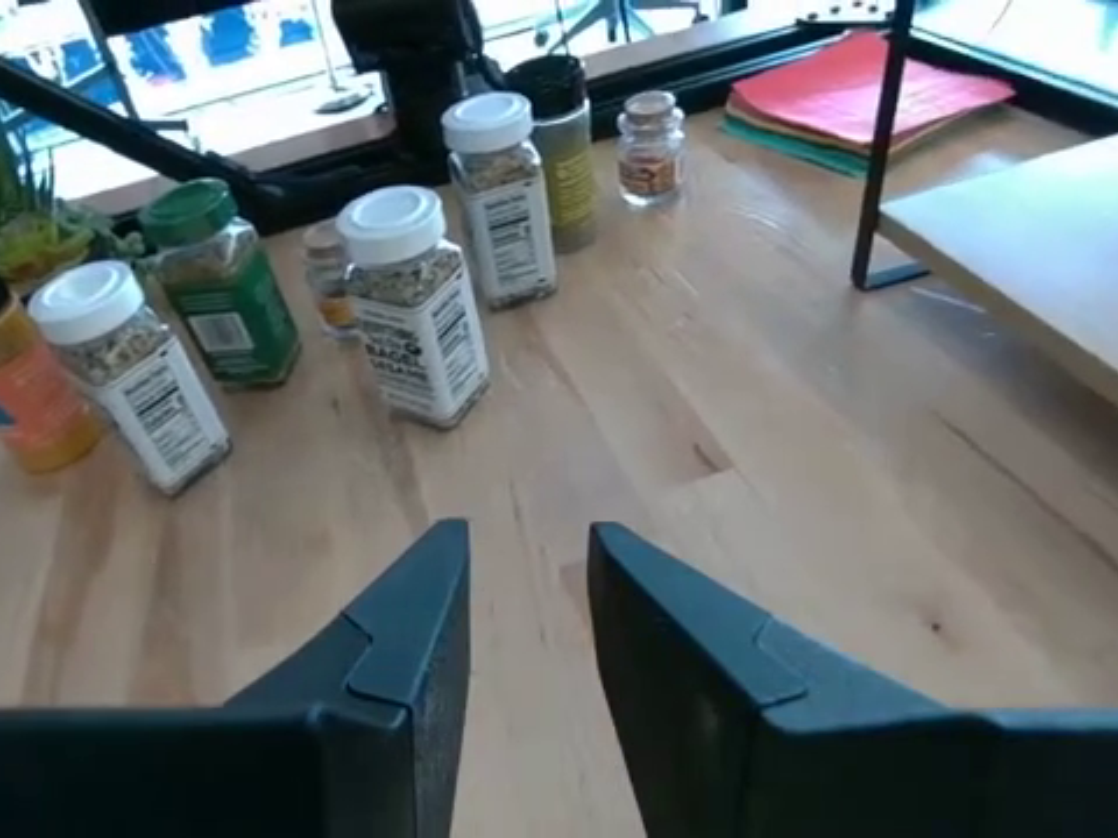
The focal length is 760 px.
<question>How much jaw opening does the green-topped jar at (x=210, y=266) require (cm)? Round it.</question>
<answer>Somewhere near 5 centimeters.</answer>
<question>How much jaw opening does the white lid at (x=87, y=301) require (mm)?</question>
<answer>42 millimeters or so.</answer>
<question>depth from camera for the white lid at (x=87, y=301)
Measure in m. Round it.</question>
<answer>Depth: 0.31 meters.</answer>
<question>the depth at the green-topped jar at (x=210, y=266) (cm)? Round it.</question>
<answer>Somewhere near 37 centimeters.</answer>
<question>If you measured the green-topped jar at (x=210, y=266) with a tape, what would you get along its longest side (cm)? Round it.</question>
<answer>11 centimeters.</answer>
